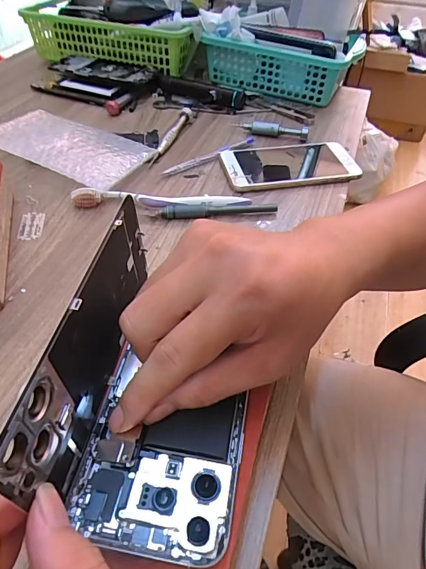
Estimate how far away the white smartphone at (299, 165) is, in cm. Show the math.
Opposite edges: (224, 173), (355, 161)
Physical span parallel to the image plane ≈ 15.5 cm
Span in pixels = √((355 - 224)² + (173 - 161)²) = 132 px
Focal length ≈ 400 px
Depth = focal length · physical span / span in pixels = 400 · 15.5 / 132 = 47.0 cm
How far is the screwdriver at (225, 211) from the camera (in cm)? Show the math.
Opposite edges: (158, 213), (278, 209)
Physical span parallel to the image plane ≈ 12.0 cm
Span in pixels = √((278 - 158)² + (213 - 209)²) = 120 px
Depth = focal length · physical span / span in pixels = 400 · 12.0 / 120 = 40.0 cm
